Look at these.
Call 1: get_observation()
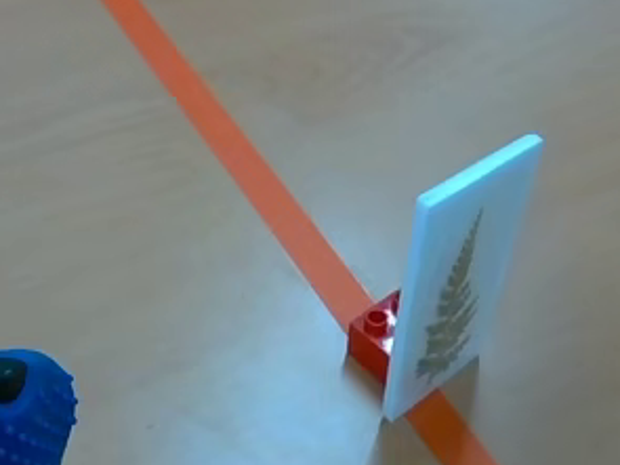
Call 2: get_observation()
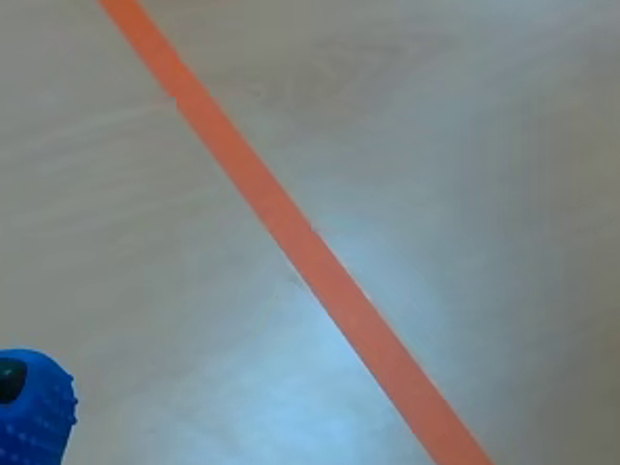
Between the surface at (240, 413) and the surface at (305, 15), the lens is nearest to the surface at (240, 413).
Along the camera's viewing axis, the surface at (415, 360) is 13 in out.
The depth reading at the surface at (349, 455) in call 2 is 12 in.
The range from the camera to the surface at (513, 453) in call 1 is 12 in.
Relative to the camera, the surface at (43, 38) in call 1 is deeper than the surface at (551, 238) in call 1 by 3 in.
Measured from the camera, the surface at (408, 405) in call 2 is 13 in away.
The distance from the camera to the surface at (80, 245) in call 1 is 14 in.
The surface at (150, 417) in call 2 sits 12 in from the camera.
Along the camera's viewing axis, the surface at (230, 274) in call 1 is 14 in out.
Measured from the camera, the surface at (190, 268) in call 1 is 14 in away.
